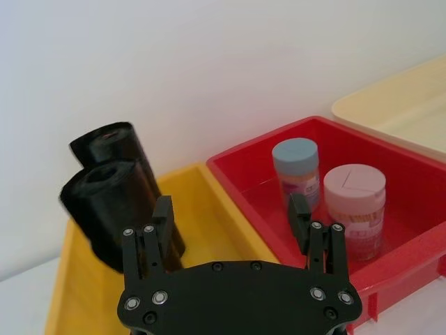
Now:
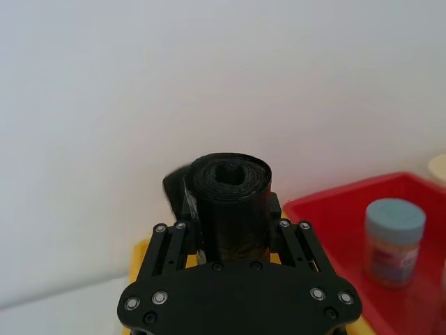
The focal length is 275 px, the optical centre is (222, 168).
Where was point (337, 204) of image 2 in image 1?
[257, 152]
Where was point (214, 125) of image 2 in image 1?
[127, 93]
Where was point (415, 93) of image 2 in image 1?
[314, 43]
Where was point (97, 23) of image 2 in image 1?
out of view
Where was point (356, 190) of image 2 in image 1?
[272, 138]
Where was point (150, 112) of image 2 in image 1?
[58, 85]
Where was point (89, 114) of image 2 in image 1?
out of view
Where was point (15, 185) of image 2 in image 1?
out of view
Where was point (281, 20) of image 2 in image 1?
out of view
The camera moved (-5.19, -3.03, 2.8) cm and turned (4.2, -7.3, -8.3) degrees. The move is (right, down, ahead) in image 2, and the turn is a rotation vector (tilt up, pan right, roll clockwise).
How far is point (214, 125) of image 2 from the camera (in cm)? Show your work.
Same point in image 1: (127, 93)
Lens distortion: small
Without the rotation = (127, 93) rotated by (-4.2, 7.3, 8.3) degrees = (176, 107)
Disparity in x = 176 - 214 = -38 px
Pixels from centre = 176 - 222 = -46 px
Depth = (focal length · move right - pixels from centre · move ahead) / disparity = (275 · (-5.19) - (-46) · 2.8) / (-38) = (-1427.25 - (-128.8)) / (-38) = -1298.45 / (-38) = 34.2 cm
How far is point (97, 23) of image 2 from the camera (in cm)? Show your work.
Same point in image 1: out of view, so can't triangulate
Estimated depth ≈ 27.7 cm
